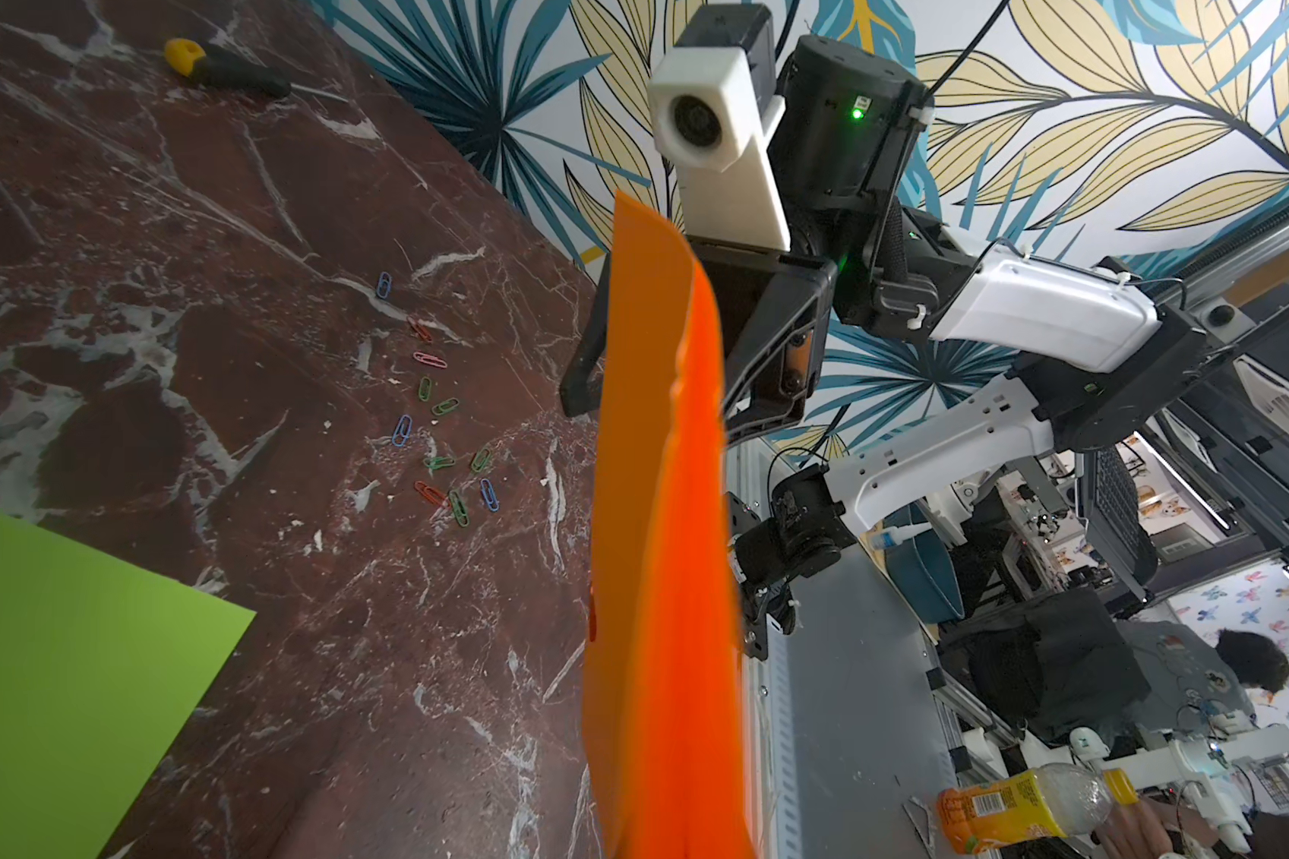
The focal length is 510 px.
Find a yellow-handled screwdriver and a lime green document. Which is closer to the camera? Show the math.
Yellow-handled screwdriver: at (210, 66), depth ≈ 39.1 cm
Lime green document: at (93, 648), depth ≈ 21.5 cm
Comparison: 21.5 < 39.1
Answer: lime green document
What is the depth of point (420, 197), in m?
0.532
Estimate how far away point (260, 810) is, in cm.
22.6
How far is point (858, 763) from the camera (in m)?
0.582
